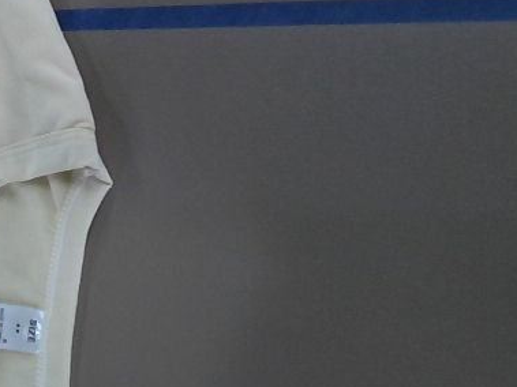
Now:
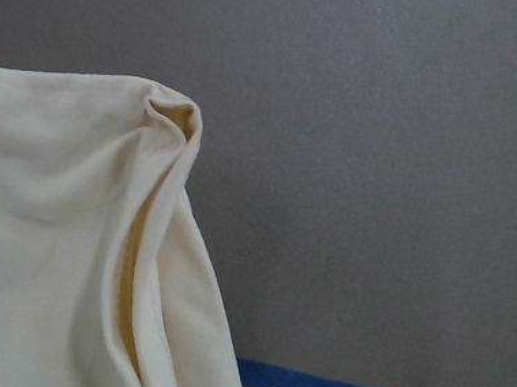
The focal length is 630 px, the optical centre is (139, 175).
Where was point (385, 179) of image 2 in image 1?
out of view
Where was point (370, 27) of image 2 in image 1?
out of view
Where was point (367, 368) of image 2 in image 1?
out of view
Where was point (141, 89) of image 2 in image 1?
out of view
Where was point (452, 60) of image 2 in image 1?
out of view
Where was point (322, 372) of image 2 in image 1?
[125, 4]
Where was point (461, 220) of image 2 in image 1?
out of view
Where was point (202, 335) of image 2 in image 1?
out of view
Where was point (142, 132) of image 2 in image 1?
out of view
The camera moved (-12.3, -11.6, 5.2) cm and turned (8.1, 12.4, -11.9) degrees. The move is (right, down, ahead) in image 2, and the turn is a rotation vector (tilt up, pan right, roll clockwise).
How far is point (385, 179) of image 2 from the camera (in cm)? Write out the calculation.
In image 1: out of view, so can't triangulate
Depth by eye: about 24.6 cm
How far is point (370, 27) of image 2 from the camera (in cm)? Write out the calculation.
In image 1: out of view, so can't triangulate
Depth by eye: about 25.8 cm
